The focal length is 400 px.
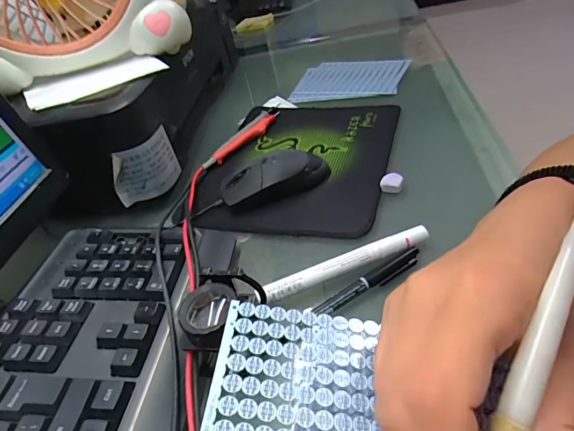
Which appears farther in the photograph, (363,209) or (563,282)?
(363,209)

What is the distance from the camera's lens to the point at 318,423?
172mm

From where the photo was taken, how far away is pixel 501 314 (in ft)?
0.420

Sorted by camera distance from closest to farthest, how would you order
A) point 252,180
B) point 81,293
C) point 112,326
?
point 112,326, point 81,293, point 252,180

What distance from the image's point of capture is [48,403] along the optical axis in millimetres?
240

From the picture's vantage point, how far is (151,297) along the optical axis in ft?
0.993

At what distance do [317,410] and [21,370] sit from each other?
0.204 m

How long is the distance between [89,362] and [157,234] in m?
0.115

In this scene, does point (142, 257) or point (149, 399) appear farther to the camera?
point (142, 257)

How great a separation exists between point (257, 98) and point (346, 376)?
1054mm

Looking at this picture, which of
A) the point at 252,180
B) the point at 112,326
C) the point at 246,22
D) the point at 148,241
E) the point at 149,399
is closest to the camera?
the point at 149,399

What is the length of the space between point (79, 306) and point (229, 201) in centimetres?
16.2

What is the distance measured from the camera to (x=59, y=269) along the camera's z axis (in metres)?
0.335

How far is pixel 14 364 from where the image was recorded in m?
0.265

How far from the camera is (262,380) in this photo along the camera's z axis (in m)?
0.184

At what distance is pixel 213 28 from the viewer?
67.5 cm

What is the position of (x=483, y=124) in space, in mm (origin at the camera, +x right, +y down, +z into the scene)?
(210, -97, 430)

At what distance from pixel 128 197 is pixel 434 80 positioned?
1.386 feet

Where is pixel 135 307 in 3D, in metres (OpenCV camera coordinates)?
(-0.111, 0.068, 0.295)

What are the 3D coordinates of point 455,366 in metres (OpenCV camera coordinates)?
(0.049, 0.044, 0.117)

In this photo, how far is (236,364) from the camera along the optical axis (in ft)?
0.618

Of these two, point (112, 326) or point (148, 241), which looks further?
point (148, 241)

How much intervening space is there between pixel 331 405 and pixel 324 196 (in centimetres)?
23.8
